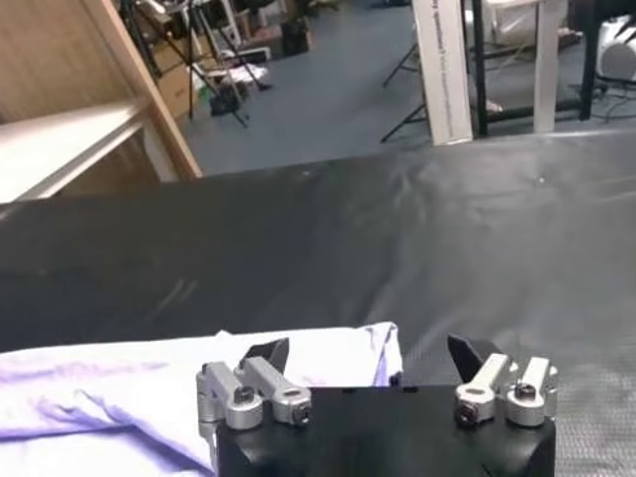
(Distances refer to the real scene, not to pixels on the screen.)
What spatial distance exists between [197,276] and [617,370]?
1.231 feet

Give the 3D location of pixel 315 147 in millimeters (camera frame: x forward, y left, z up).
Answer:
(2725, 12, 577)

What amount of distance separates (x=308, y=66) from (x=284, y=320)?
4396mm

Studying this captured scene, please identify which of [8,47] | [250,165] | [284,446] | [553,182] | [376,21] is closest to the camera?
[284,446]

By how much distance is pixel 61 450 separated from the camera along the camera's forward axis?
317 mm

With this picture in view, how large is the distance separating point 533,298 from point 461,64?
0.982 metres

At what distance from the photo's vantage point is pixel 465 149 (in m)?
0.508

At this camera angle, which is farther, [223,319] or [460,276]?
[223,319]

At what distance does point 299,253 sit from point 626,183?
12.60 inches

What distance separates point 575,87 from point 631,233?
236.0cm

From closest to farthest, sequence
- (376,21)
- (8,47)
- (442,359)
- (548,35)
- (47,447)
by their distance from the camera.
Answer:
1. (442,359)
2. (47,447)
3. (548,35)
4. (8,47)
5. (376,21)

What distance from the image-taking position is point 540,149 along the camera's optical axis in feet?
1.521

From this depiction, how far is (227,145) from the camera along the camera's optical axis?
3.164m

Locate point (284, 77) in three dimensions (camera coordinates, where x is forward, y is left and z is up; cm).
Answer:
(428.8, 32.7, 159.6)

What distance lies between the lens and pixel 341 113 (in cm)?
306.3

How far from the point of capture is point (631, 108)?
2.032 m

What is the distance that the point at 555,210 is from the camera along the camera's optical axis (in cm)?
37.8

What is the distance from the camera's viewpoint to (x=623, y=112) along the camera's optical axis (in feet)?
6.617

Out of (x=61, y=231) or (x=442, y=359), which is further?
(x=61, y=231)

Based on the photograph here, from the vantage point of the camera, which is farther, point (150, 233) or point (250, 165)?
point (250, 165)

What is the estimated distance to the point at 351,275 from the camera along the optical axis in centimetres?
38.9

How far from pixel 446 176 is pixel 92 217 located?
50.9cm

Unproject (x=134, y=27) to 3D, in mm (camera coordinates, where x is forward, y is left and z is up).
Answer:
(2940, 1218, 1398)
